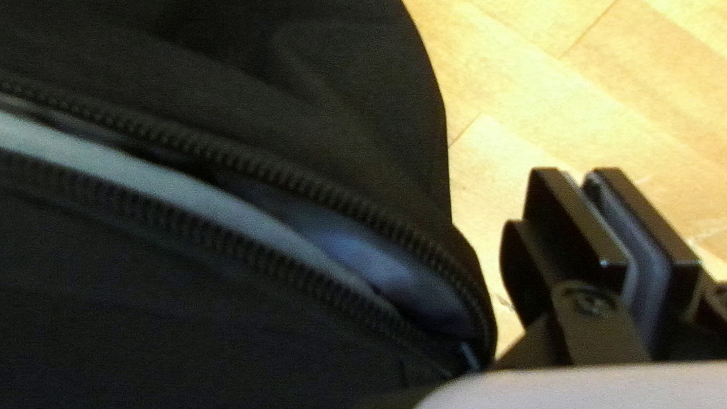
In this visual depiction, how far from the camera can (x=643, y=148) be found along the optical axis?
9.48 inches

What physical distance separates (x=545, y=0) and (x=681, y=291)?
11.5 centimetres

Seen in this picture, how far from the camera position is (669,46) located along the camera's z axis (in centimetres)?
21.9

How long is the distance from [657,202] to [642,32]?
6.6cm

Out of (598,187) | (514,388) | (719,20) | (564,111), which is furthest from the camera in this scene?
(564,111)

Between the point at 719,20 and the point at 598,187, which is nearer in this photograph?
the point at 598,187

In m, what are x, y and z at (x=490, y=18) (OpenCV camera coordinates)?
(0.039, -0.057, 0.216)

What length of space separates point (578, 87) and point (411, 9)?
0.196 ft

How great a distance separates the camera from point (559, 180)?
14.9 cm

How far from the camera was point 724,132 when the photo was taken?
23.5 centimetres

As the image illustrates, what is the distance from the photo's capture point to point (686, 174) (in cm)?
24.6

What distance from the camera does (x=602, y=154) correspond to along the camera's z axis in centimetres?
24.3

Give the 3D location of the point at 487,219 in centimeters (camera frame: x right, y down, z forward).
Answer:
(4.5, 0.5, 26.2)

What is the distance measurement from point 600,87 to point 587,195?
9.2 centimetres

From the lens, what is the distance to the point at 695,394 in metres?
0.082

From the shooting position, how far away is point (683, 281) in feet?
0.409

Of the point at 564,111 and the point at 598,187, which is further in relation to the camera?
the point at 564,111

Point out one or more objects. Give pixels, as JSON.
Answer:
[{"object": "pale blue strip", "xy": [108, 160]}, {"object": "curved zipper", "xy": [255, 167]}]
